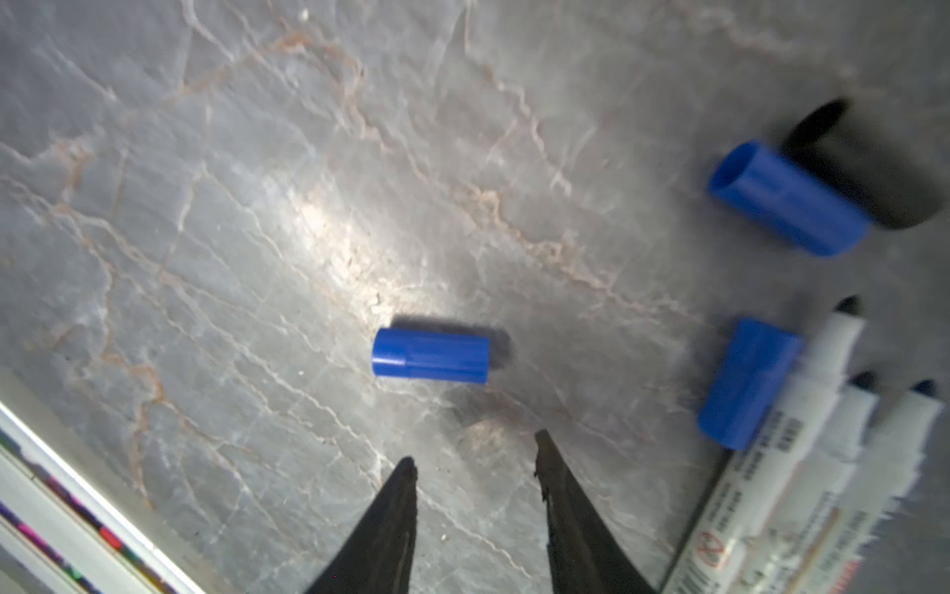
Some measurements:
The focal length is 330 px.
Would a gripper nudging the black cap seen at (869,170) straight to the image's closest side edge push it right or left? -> Right.
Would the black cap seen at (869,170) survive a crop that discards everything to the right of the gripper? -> No.
